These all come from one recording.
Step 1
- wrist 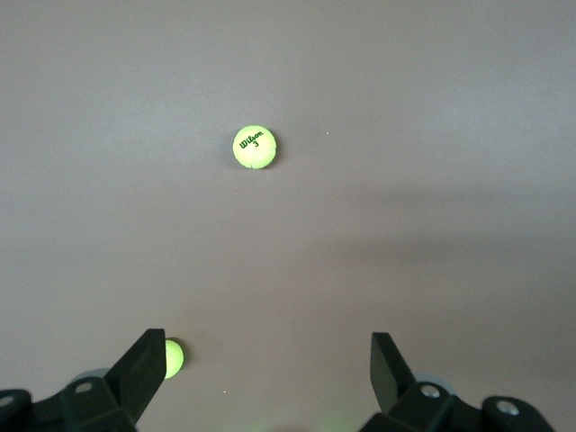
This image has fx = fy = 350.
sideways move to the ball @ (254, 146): 47mm to the left
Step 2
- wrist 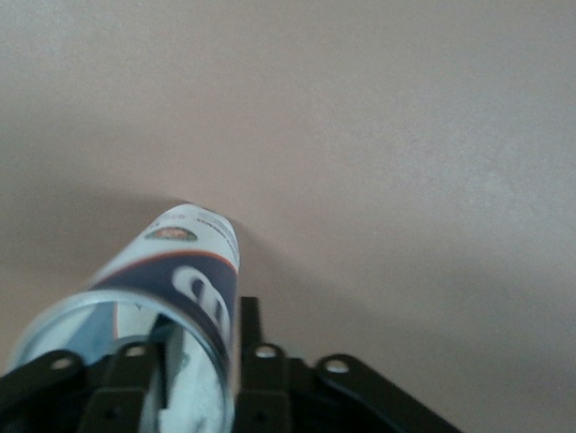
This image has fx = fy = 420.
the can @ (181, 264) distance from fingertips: 33mm
